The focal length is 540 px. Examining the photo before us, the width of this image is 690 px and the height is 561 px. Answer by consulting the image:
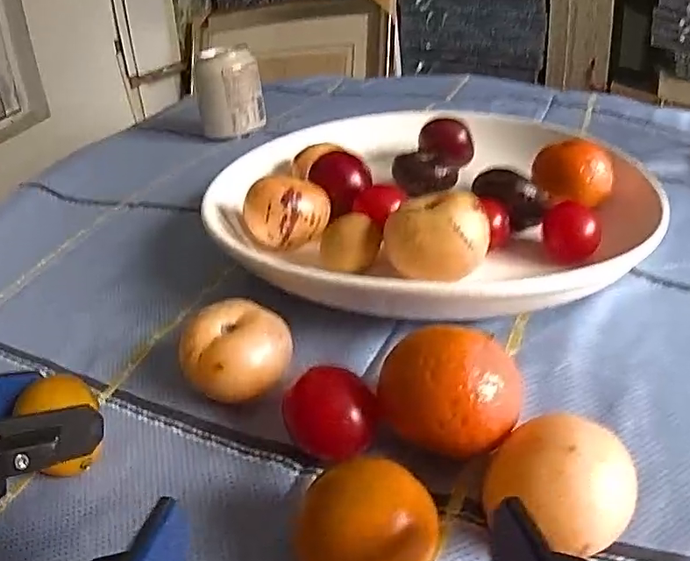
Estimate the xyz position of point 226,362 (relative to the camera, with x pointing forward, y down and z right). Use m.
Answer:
(0.189, 0.029, -0.043)

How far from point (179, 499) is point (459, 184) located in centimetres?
26.7

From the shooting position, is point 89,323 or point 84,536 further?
point 89,323

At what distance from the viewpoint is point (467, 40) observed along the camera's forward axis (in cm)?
130.1

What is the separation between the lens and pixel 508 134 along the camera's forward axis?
14.82 inches

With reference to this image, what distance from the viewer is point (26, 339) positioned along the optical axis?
0.869 ft

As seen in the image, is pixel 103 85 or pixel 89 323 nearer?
pixel 89 323

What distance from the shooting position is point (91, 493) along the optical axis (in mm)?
172

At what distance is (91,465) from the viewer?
18.4 centimetres

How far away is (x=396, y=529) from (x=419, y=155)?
9.96 inches

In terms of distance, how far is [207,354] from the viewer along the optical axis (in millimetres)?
192

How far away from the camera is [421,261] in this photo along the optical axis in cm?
22.5

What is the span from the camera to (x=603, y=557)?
0.13m

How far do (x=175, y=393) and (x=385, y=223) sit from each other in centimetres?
11.7

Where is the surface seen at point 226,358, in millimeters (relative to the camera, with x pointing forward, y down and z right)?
(190, 28, -43)

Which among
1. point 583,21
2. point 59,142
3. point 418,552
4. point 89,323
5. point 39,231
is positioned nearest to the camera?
point 418,552

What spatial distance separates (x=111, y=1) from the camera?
133.0 cm

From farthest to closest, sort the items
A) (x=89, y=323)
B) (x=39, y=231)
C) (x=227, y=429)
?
(x=39, y=231), (x=89, y=323), (x=227, y=429)

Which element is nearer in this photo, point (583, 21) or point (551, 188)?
point (551, 188)

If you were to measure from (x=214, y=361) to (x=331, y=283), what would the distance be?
2.07 inches

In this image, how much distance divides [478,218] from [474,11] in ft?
4.15

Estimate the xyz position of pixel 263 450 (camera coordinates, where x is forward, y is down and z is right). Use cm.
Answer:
(18.4, 6.0, -2.9)

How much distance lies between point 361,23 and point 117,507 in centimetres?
136.9
